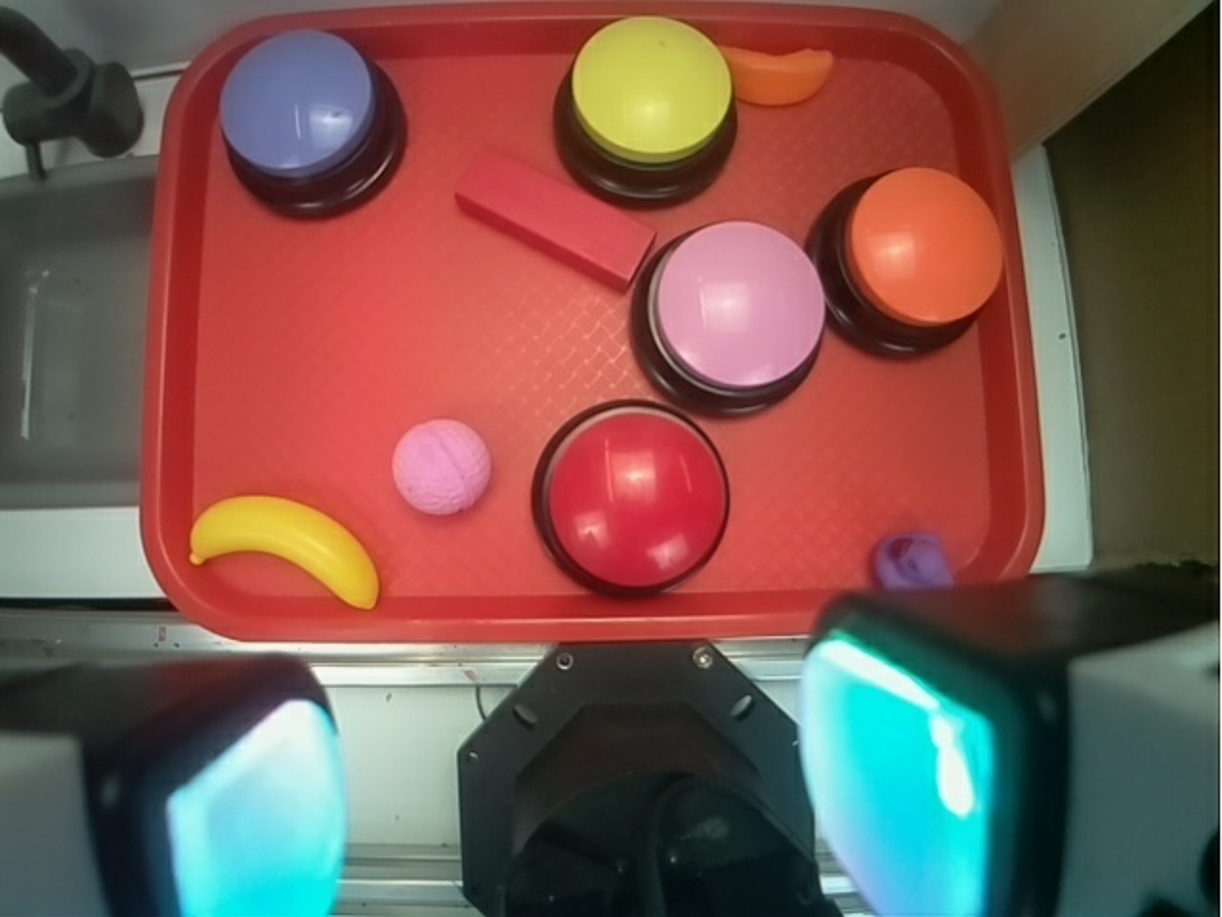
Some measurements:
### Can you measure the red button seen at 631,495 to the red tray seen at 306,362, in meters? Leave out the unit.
0.159

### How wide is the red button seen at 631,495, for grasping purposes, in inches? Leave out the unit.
3.1

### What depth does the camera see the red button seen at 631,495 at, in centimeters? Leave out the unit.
24.5

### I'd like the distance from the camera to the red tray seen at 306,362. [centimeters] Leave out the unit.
28.2

